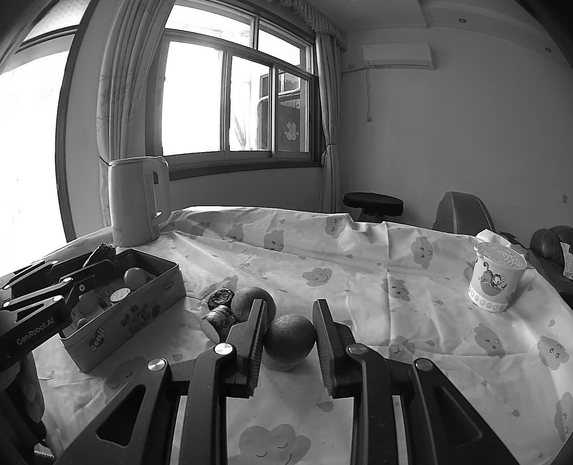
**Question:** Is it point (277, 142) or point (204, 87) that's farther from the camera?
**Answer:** point (277, 142)

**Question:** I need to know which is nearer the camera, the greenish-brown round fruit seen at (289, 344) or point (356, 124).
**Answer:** the greenish-brown round fruit seen at (289, 344)

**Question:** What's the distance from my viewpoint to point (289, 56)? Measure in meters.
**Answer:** 1.90 m

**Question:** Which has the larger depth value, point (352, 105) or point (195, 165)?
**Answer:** point (352, 105)

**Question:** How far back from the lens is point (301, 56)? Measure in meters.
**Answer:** 2.01 m

